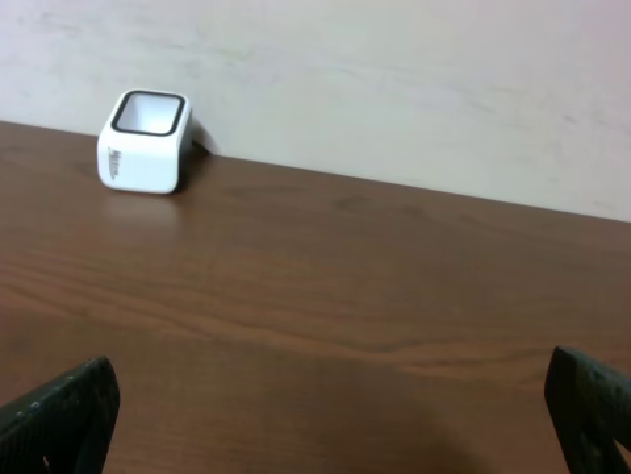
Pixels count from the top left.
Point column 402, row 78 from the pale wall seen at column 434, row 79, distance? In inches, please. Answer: roughly 1.6in
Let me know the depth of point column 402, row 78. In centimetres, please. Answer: roughly 55.1cm
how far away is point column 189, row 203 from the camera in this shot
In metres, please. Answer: roughly 0.492m
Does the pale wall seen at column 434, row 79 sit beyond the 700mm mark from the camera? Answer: no
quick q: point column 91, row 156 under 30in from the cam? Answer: yes
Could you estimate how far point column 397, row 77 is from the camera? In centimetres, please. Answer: roughly 55.1cm
